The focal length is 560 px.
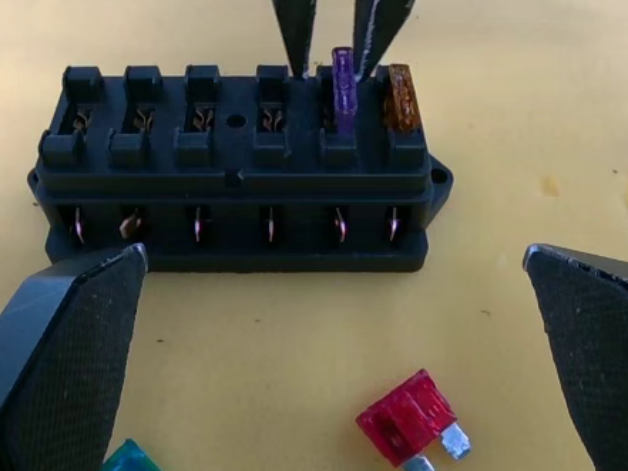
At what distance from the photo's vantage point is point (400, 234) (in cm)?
14.5

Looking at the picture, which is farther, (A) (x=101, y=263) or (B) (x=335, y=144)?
(B) (x=335, y=144)

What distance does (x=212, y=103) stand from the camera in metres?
0.145

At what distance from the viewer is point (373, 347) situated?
13.6cm

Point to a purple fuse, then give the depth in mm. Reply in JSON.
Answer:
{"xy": [342, 96], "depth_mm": 131}

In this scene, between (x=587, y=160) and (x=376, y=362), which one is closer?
(x=376, y=362)

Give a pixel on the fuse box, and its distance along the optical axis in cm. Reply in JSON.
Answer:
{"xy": [239, 182], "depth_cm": 13.3}

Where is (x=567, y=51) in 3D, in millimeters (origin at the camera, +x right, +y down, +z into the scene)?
(89, -65, 201)

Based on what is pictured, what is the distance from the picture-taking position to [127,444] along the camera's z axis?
0.380ft

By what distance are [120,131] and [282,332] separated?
0.209ft

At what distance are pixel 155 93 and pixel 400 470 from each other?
107 millimetres

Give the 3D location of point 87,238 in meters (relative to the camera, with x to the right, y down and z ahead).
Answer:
(-0.058, 0.001, 0.142)

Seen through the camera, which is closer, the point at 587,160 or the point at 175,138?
the point at 175,138

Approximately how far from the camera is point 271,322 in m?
0.140

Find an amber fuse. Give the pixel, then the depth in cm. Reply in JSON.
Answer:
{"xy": [402, 101], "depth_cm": 13.4}

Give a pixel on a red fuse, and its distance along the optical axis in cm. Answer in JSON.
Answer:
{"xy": [407, 420], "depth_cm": 12.2}

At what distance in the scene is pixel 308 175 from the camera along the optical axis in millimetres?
131

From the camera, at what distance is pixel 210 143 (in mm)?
130

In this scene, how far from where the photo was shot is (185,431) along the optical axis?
0.404 ft

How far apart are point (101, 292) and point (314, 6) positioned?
2.81 inches

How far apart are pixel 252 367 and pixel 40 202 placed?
65 millimetres
